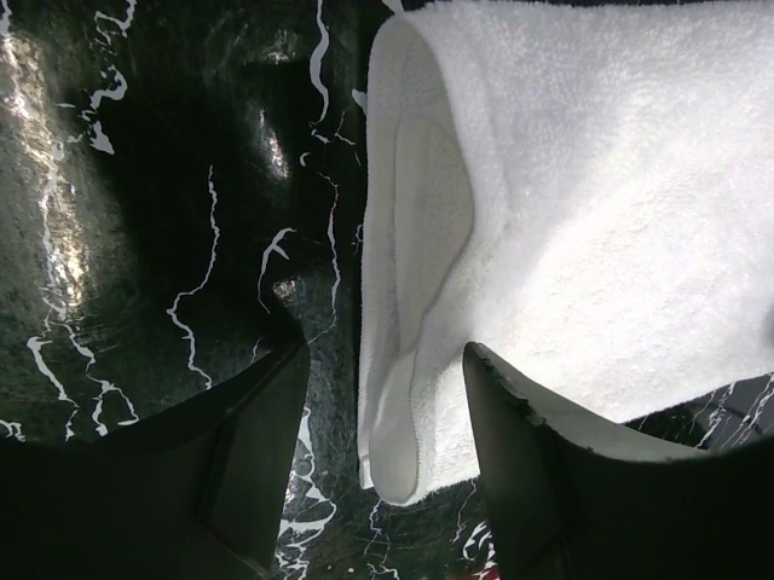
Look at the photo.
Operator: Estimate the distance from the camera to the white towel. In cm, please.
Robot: 13.3 cm.
